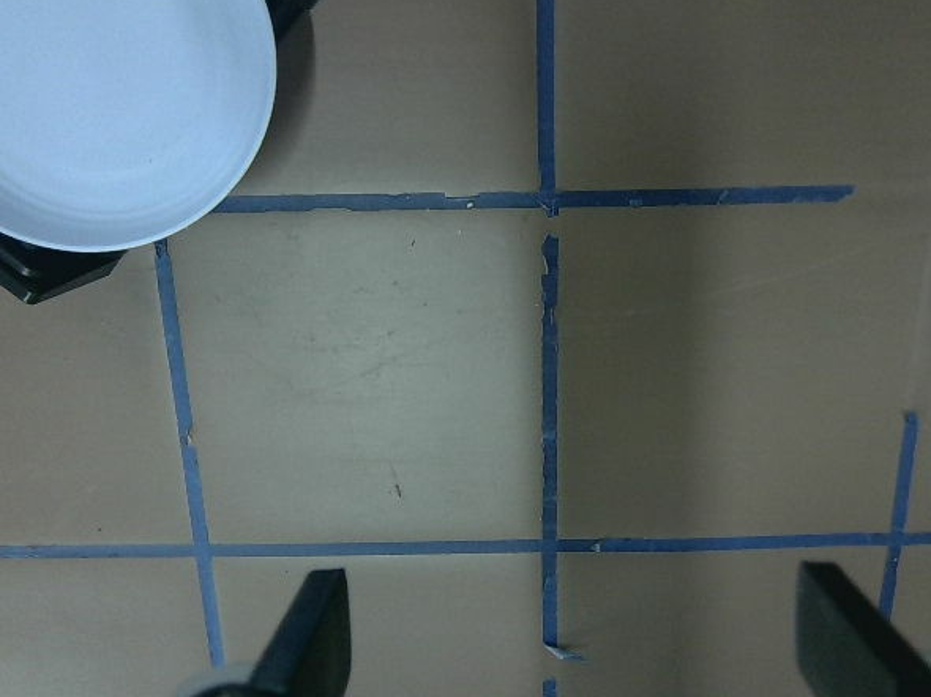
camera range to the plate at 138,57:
411 mm
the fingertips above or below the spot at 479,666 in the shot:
above
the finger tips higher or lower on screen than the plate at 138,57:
lower
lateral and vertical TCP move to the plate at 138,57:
left: 224 mm, up: 177 mm
